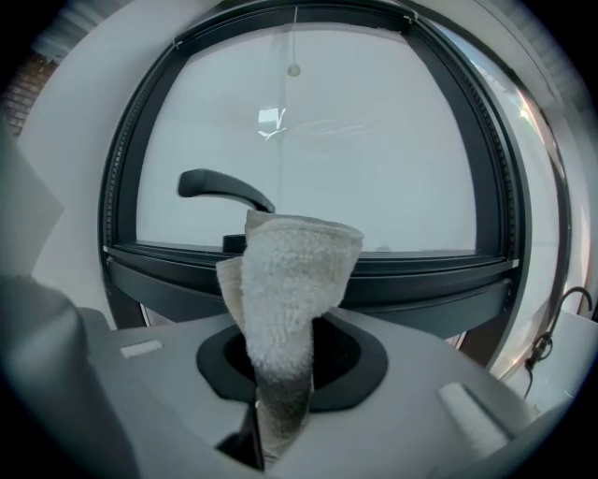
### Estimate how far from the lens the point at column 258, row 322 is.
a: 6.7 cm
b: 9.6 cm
a: 6.7 cm

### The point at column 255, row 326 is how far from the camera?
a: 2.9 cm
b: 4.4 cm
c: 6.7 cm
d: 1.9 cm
c: 6.7 cm

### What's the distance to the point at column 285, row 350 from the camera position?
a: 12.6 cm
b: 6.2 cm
b: 6.2 cm

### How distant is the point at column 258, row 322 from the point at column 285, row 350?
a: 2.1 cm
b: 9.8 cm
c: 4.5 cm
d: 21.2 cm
a: 2.1 cm

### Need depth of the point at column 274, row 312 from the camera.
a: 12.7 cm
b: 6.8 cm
b: 6.8 cm

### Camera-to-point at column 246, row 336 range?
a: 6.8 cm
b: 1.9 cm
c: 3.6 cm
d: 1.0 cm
a: 6.8 cm

